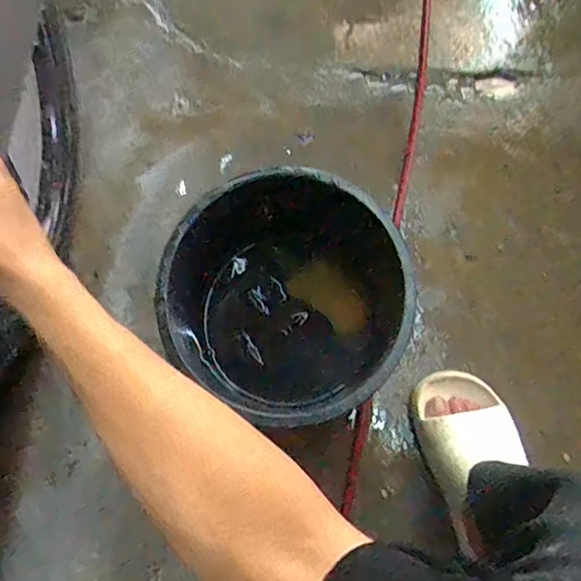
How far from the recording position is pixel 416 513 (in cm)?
66.9

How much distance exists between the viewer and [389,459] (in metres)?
0.698

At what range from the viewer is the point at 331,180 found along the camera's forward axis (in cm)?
58.7

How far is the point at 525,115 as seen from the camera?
785 mm

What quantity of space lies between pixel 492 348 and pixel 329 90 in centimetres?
46.6

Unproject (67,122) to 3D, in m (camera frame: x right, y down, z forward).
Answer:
(-0.314, -0.235, 0.763)

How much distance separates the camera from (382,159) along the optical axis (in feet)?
2.722

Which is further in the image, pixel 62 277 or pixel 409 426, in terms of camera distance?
pixel 409 426

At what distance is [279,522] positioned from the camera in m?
0.294

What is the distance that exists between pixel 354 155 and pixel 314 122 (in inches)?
3.63

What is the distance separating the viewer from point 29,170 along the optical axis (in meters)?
0.717

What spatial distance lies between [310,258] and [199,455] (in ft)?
1.219

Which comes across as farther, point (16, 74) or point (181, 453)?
point (16, 74)

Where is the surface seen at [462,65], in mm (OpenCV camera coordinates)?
(270, -355, 859)

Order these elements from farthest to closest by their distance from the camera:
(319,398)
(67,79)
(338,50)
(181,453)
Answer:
(338,50) > (67,79) > (319,398) > (181,453)

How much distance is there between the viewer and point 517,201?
65.1 cm

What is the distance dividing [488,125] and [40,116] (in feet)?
2.107

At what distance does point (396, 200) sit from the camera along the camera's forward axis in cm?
82.6

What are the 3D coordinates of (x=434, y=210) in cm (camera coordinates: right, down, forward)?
(20.8, -11.5, 78.7)

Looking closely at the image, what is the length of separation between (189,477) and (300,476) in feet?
0.216

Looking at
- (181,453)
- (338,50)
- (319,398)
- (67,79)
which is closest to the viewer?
(181,453)

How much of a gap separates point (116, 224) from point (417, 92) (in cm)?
50.3

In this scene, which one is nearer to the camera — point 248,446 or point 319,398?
point 248,446
